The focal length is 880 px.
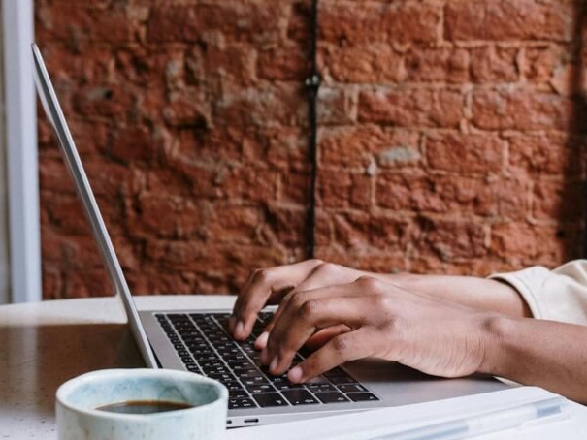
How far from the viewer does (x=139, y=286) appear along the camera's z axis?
2.15 metres

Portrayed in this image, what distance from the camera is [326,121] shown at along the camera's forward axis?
1.92 meters

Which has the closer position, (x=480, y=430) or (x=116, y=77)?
(x=480, y=430)

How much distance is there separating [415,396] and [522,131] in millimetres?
1203

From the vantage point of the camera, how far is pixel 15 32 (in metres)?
1.37

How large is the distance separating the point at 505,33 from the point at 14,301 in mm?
1063

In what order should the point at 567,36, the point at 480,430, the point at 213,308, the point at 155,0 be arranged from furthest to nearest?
the point at 155,0
the point at 567,36
the point at 213,308
the point at 480,430

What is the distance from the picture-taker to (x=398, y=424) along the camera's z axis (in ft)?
1.95

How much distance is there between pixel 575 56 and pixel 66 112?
1.18 meters

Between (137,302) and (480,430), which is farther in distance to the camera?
(137,302)

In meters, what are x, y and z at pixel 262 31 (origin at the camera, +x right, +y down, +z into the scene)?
(-0.07, -0.42, 1.95)

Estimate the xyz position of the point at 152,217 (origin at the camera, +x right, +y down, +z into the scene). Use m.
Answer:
(-0.33, -0.01, 2.11)

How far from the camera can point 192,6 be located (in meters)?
2.01

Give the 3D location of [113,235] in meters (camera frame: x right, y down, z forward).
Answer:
(-0.43, 0.03, 2.16)

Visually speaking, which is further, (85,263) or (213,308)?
(85,263)

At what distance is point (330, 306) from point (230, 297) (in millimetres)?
552

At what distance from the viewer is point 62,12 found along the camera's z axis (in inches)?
83.6

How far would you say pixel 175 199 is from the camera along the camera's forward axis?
2.08 m

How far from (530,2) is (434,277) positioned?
36.4 inches

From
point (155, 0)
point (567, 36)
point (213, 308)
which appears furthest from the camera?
point (155, 0)

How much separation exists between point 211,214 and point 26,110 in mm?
720

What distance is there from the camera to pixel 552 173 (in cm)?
177

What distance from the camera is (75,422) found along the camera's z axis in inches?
19.5
